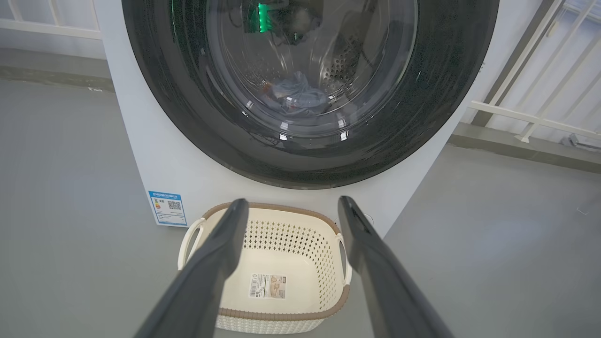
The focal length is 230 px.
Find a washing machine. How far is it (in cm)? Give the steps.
Location: (287, 127)
Edge pixels: (123, 118), (459, 118)
Size in pixels = 459 - 123 = 336 px
Physical size ≈ 59.0 cm
Depth = focal length * physical size / size in pixels = 230 * 59.0 / 336 = 40.4 cm
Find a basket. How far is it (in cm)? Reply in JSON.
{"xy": [291, 256], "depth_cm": 57.0}
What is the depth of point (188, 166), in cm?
44.9
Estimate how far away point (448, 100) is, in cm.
34.8
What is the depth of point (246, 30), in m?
0.335
